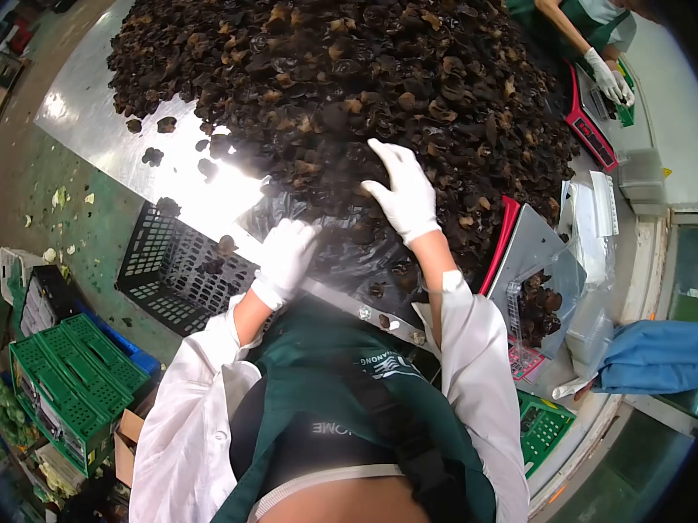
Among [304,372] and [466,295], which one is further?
[466,295]

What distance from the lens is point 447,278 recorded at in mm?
318

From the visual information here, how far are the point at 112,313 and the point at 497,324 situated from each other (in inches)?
73.45

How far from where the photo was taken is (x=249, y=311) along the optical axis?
0.359 m

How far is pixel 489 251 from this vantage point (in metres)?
0.470

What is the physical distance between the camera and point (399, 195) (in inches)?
12.82

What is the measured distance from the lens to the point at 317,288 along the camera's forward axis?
46.3 centimetres

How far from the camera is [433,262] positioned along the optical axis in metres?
0.321

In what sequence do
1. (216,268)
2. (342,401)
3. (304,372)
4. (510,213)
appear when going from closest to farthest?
1. (342,401)
2. (304,372)
3. (510,213)
4. (216,268)

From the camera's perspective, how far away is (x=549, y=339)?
0.415 metres

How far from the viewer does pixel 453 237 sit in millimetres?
462

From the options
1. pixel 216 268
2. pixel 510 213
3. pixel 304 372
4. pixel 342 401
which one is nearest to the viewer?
pixel 342 401

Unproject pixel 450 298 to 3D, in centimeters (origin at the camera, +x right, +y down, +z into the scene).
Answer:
(12.7, 4.6, 31.5)

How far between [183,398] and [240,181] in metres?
0.360

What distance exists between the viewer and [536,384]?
1.859 feet

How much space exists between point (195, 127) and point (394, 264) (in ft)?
1.535

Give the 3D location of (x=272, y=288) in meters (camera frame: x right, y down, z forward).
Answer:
(-0.109, 0.039, 0.372)

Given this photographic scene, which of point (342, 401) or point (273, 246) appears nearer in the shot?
point (342, 401)

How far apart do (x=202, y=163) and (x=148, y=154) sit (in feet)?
0.408

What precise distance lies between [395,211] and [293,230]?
146mm

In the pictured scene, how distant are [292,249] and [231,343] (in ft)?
0.526

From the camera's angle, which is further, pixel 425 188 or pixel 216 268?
pixel 216 268

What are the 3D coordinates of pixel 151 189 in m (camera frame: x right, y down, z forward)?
(-0.385, -0.143, 0.409)
